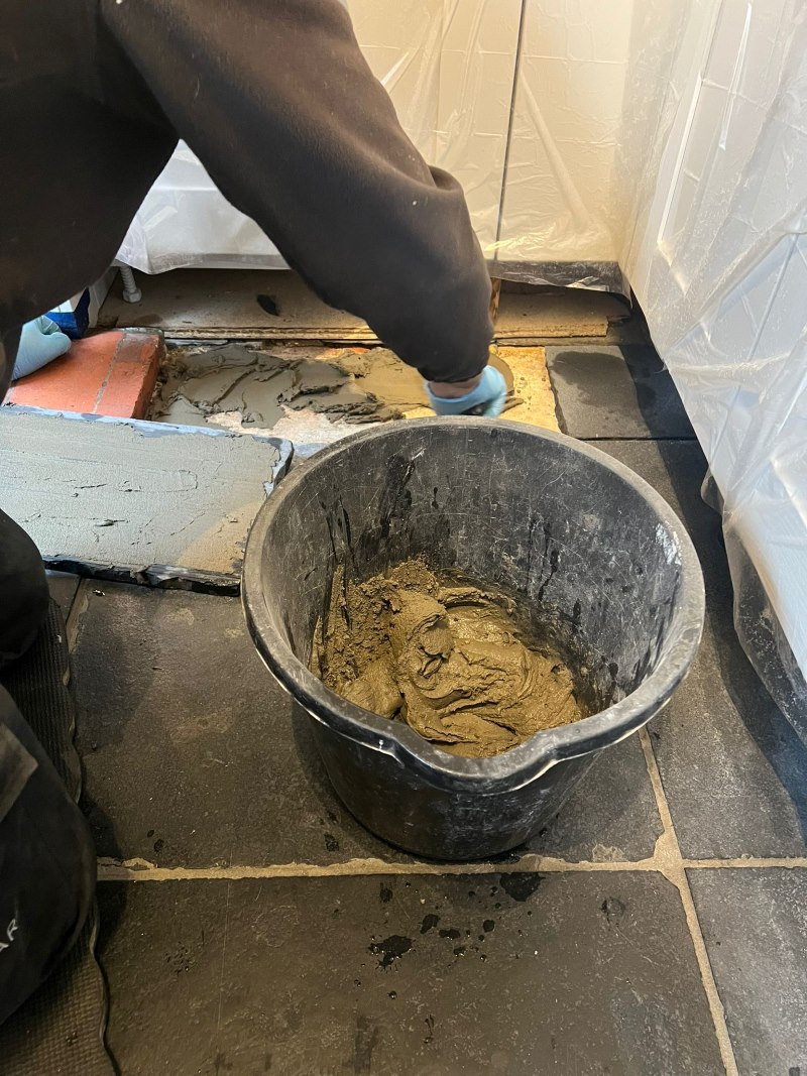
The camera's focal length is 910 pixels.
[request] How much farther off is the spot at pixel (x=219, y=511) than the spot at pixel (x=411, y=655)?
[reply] 156 mm
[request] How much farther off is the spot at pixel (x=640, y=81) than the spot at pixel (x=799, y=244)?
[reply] 245 mm
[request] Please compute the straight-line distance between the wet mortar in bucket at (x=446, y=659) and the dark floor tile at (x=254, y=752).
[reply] 156 mm
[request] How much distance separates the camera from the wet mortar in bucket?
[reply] 666 mm
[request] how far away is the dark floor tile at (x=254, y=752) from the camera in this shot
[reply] 663 mm
